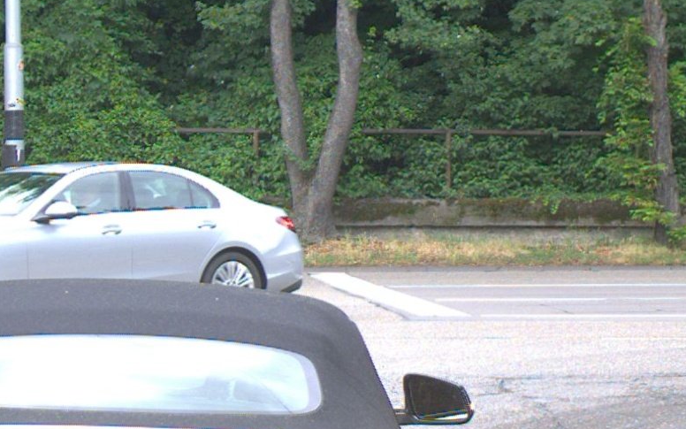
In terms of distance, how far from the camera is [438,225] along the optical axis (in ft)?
129

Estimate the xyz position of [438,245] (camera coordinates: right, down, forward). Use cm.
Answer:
(121, 38, 3855)

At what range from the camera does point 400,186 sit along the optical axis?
39636mm

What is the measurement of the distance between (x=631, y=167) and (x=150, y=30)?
6.72m

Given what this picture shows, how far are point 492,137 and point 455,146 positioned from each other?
50 centimetres

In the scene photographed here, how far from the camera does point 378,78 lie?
38.2 metres

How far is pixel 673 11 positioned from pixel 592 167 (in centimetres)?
257

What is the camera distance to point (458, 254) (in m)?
38.1

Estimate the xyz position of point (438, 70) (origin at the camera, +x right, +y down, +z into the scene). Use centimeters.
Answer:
(129, -194, 4120)

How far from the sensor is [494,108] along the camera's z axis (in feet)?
131

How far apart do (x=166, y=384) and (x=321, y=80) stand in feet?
105

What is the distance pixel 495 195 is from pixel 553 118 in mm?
1275

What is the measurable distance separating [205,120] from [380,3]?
400 cm

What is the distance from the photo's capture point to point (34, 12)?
3776cm

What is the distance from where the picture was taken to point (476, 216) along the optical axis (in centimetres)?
3941

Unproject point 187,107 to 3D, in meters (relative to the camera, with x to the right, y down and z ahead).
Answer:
(-2.06, -1.41, 40.07)

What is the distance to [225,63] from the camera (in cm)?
4118

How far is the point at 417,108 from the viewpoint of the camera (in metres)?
39.9
